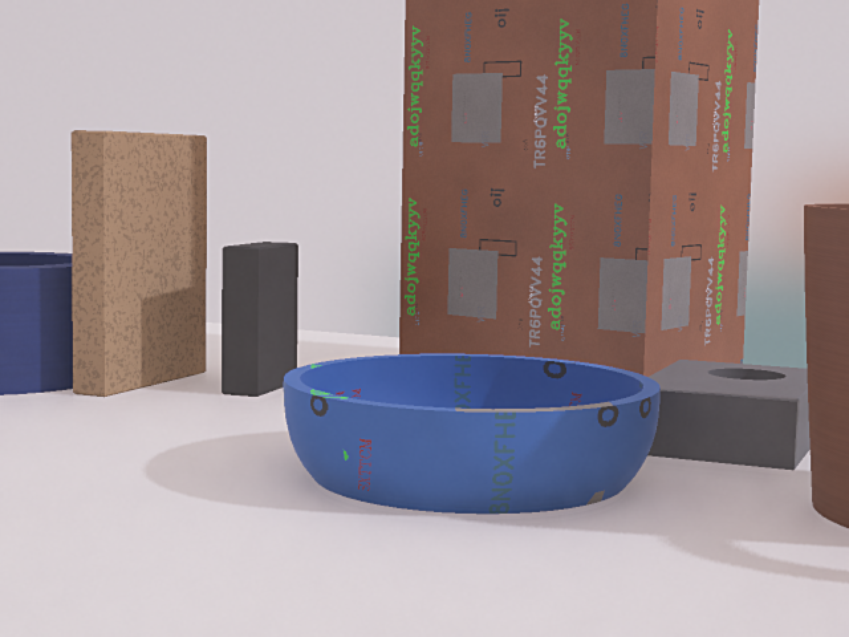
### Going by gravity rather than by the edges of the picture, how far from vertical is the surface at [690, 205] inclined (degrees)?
0

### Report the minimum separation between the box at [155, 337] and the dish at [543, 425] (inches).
5.0

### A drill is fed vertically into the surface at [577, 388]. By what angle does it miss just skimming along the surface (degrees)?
4

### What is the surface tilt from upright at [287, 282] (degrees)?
0

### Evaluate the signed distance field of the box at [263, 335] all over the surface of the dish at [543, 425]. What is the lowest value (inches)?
3.8

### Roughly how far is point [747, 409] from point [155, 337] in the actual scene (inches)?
9.7

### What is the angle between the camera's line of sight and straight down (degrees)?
84

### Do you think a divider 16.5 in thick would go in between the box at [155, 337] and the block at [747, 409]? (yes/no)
No

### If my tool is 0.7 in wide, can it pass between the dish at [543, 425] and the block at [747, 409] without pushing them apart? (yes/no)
No

